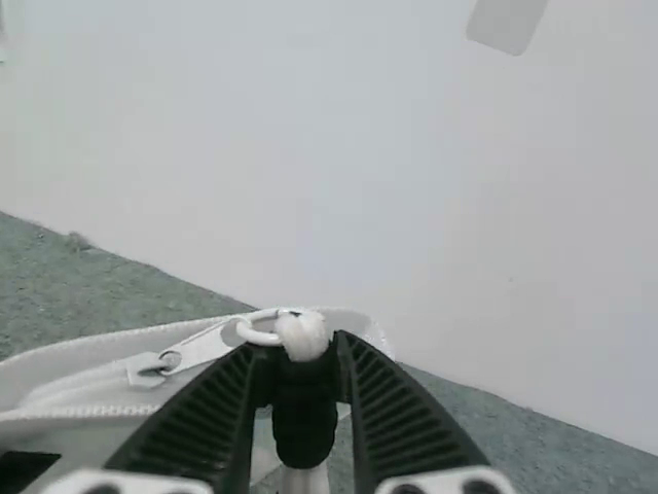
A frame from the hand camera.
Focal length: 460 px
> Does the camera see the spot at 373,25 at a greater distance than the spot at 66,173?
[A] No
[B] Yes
[A] No
